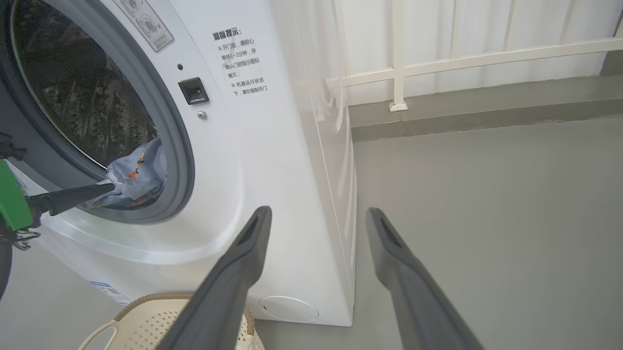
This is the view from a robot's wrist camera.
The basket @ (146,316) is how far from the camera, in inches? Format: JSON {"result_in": 17.1}
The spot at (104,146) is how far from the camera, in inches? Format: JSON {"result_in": 18.9}
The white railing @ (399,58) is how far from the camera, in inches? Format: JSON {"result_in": 34.6}
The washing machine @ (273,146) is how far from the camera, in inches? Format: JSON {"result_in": 8.5}
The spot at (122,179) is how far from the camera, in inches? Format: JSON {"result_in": 13.4}
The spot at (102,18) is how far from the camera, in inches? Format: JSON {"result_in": 7.3}
